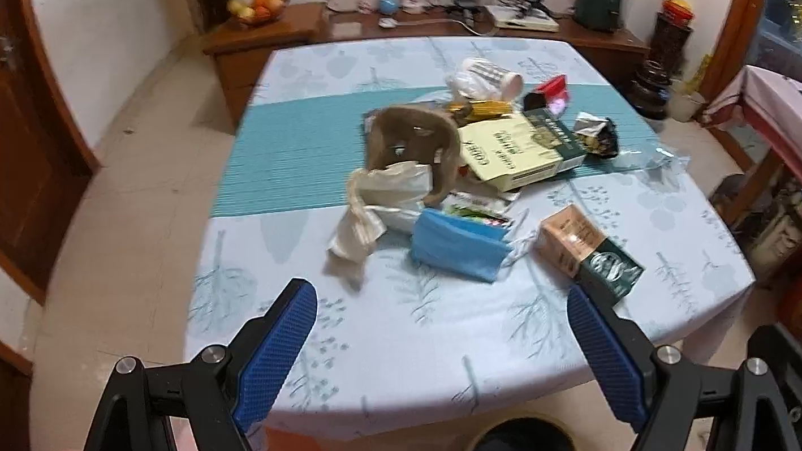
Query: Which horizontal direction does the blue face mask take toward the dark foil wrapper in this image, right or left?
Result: Right.
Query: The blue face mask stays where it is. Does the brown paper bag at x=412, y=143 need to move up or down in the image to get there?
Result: Down.
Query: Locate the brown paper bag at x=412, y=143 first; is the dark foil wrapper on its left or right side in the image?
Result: Right.
